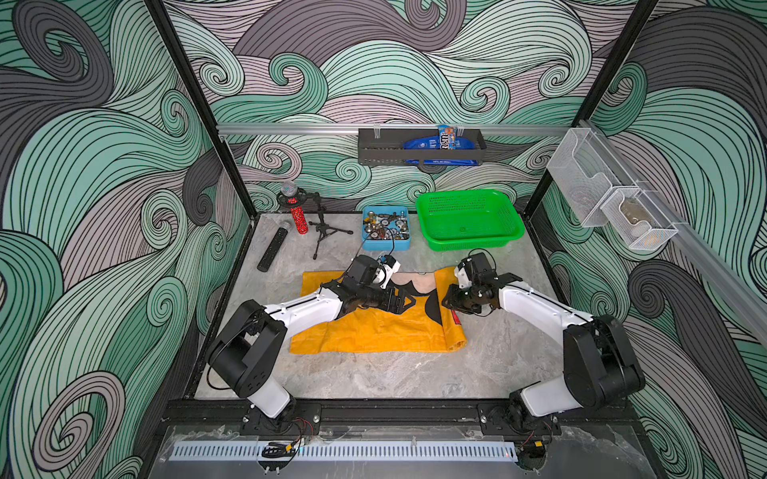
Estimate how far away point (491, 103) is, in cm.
92.7
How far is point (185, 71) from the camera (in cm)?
82.1
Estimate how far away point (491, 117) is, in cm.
96.2
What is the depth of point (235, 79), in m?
0.870
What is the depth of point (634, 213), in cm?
68.6
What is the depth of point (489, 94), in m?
0.903
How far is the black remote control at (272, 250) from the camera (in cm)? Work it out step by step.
Real size ≈ 18.9 cm
Endpoints: (261, 271), (284, 228)
Size in the image = sqrt((284 - 261)^2 + (271 - 228)^2) = 49 px
Focal length ≈ 290 px
Depth = focal length * real size / size in the image = 290 * 18.9 / 49 = 111.9 cm
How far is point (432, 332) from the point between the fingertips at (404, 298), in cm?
15.1
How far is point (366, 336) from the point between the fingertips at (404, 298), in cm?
17.1
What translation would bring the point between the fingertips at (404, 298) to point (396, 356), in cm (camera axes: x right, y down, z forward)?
-2.4, 17.1, 0.3
